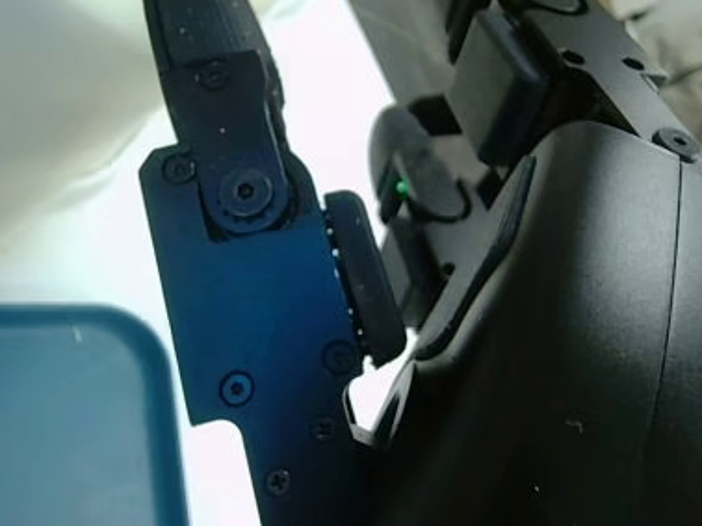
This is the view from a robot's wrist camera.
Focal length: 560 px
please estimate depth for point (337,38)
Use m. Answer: That's 0.519 m.
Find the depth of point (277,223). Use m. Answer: The depth is 0.073 m.
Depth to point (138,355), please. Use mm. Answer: 266 mm or so.
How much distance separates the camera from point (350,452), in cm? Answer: Around 6.7 cm.
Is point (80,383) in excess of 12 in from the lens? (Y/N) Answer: N
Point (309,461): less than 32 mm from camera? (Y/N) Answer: N
